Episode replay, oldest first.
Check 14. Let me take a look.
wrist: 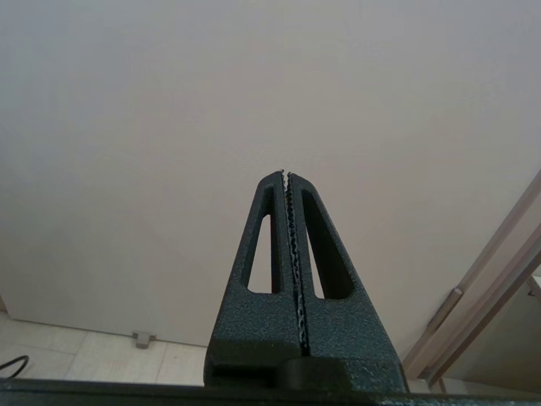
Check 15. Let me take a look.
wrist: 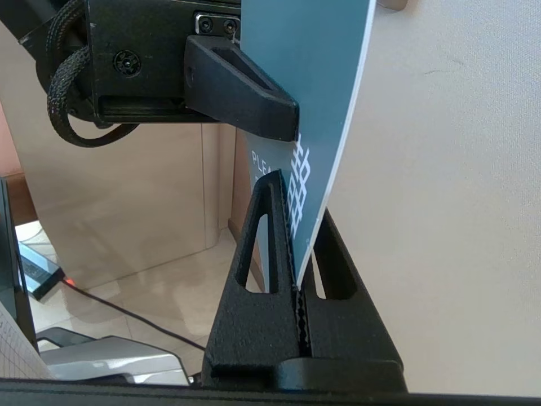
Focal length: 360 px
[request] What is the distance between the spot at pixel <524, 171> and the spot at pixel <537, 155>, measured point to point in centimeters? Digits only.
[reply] 1.5
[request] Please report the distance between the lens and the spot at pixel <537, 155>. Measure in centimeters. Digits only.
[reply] 26.8
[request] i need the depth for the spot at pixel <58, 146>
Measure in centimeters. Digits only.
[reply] 68.0
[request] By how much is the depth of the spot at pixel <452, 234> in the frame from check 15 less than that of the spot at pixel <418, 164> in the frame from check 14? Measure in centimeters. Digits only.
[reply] 16.8
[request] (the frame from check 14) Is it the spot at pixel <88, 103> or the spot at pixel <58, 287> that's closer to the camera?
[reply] spot at pixel <88, 103>
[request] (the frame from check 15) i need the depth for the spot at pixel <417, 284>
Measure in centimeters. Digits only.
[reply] 42.0
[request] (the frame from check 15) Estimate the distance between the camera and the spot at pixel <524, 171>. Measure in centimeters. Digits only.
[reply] 27.9
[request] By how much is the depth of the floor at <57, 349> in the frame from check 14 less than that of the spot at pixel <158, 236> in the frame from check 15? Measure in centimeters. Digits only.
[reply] 22.7
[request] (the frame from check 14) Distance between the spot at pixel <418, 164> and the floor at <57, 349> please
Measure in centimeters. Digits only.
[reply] 82.6
